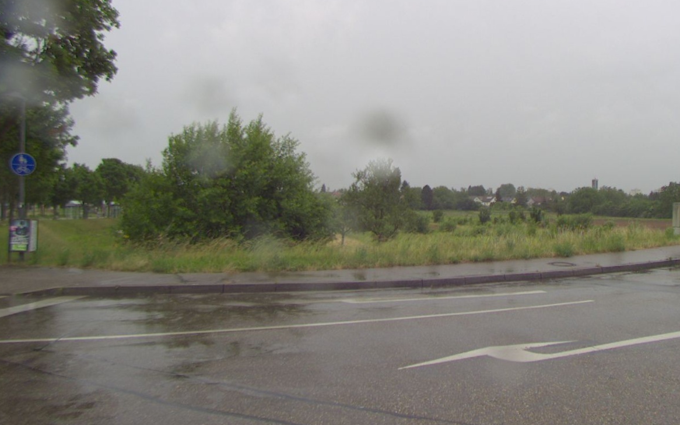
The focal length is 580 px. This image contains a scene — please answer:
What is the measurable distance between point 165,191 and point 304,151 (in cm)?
579

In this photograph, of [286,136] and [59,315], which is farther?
[286,136]

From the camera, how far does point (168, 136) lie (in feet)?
84.4

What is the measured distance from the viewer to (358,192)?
48.5 metres

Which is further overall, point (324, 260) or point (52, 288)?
point (324, 260)

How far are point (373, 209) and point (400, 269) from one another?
34214mm

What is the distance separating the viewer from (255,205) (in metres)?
21.5

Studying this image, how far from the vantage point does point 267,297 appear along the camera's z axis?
1069 centimetres

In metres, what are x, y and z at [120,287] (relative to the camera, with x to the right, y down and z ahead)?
(-4.16, 1.38, 11.66)

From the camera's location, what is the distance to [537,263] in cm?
1400

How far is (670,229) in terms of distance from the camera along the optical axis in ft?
66.6

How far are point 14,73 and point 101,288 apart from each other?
383 inches

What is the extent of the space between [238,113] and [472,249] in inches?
495

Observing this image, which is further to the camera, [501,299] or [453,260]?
[453,260]

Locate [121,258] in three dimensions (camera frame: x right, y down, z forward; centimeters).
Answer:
(-550, 112, 1549)

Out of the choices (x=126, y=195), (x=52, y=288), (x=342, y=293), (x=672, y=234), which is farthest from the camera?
(x=126, y=195)

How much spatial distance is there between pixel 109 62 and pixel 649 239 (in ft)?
64.1

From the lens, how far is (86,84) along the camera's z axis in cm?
2039

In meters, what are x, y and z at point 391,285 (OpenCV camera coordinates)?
(1.06, 1.44, 11.81)

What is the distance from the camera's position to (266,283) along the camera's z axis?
1167 centimetres

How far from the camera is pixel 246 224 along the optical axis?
21.8 meters

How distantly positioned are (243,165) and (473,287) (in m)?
12.4

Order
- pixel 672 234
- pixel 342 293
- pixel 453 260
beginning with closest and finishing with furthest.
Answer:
pixel 342 293 < pixel 453 260 < pixel 672 234
